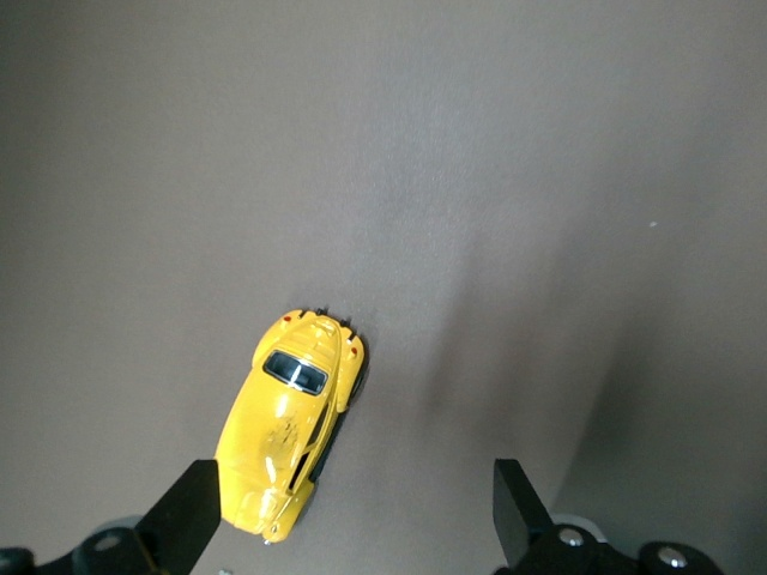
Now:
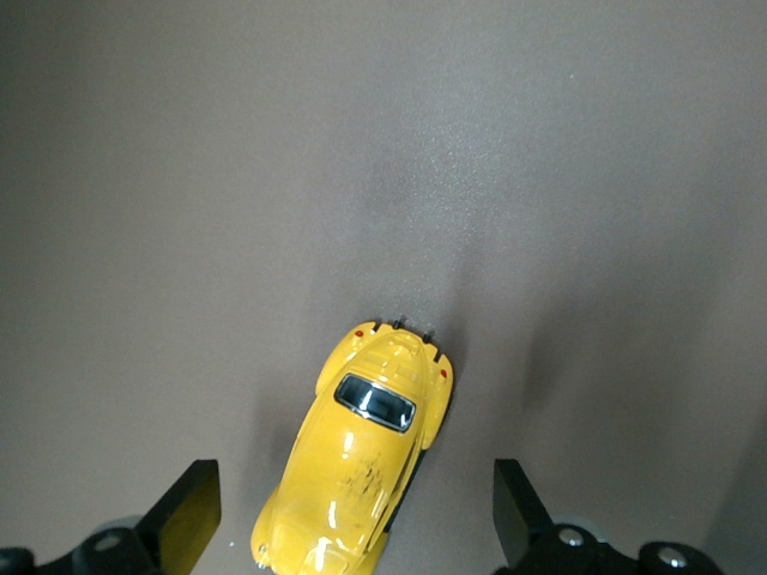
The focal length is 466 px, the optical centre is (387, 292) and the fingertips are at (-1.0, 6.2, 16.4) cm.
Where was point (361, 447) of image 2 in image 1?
[282, 407]
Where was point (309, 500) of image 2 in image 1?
[241, 448]
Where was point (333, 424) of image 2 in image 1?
[261, 390]
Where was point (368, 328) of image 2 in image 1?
[295, 315]
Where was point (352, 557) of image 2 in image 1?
[280, 498]
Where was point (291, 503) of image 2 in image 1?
[227, 452]
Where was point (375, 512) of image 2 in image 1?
[294, 458]
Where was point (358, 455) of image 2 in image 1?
[280, 413]
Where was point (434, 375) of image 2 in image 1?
[346, 352]
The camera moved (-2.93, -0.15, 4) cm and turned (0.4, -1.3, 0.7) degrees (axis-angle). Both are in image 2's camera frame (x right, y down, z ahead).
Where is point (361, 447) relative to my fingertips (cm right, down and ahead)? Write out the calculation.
In image 1: (282, 407)
Lens distortion: small
Corrected for the turn = (282, 407) rotated by (-0.4, 1.3, -0.7) degrees = (294, 411)
Parallax in x = 294 - 361 = -67 px
Pixels from centre = 294 - 387 = -93 px
Depth = (focal length · move right - pixels from centre · move ahead) / parallax = (466 · (-2.93) - (-93) · 4) / (-67) = (-1365.38 - (-372)) / (-67) = -993.38 / (-67) = 14.8 cm
Right of the camera = (x - centre x) · depth / focal length = (361 - 387) · 14.8 / 466 = -0.8 cm
Down from the camera = (y - centre y) · depth / focal length = (447 - 292) · 14.8 / 466 = 4.9 cm
Offset = (right, down, depth) - fingertips = (-0.8, 4.9, 14.8) - (-1.0, 6.2, 16.4) = (0.2, -1.3, -1.6) cm
Between the fingers? maybe
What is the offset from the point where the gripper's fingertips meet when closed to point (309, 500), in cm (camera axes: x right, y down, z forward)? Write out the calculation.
In image 1: (241, 448)
Lens distortion: small
Corrected for the turn = (241, 448) rotated by (-0.4, 1.3, -0.7) degrees = (254, 452)
Parallax in x = 254 - 309 = -55 px
Pixels from centre = 254 - 387 = -133 px
Depth = (focal length · move right - pixels from centre · move ahead) / parallax = (466 · (-2.93) - (-133) · 4) / (-55) = (-1365.38 - (-532)) / (-55) = -833.38 / (-55) = 15.2 cm
Right of the camera = (x - centre x) · depth / focal length = (309 - 387) · 15.2 / 466 = -2.5 cm
Down from the camera = (y - centre y) · depth / focal length = (500 - 292) · 15.2 / 466 = 6.8 cm
Offset = (right, down, depth) - fingertips = (-2.5, 6.8, 15.2) - (-1.0, 6.2, 16.4) = (-1.5, 0.6, -1.2) cm
Between the fingers? yes
